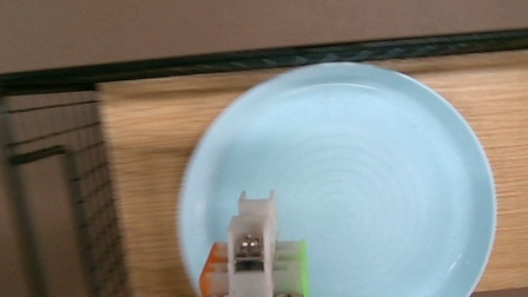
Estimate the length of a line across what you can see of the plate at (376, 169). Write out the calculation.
Actual span ~ 18.4 cm
Opposite edges: (203, 136), (482, 270)
Span in the image = sqrt((482 - 203)**2 + (270 - 136)**2) = 310 px
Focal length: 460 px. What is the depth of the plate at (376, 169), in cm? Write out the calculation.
Depth = focal length * actual span / span in the image = 460 * 18.4 / 310 = 27.3 cm
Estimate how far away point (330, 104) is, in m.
0.266
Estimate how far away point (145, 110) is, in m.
0.266
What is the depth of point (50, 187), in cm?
43.4
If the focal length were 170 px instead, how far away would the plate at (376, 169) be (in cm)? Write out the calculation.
Depth = focal length * actual span / span in the image = 170 * 18.4 / 310 = 10.1 cm
